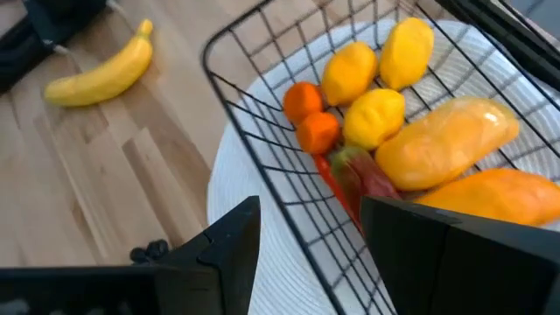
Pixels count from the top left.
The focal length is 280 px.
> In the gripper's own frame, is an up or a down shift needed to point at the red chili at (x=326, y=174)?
down
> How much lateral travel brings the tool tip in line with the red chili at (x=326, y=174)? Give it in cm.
right: 3.0 centimetres
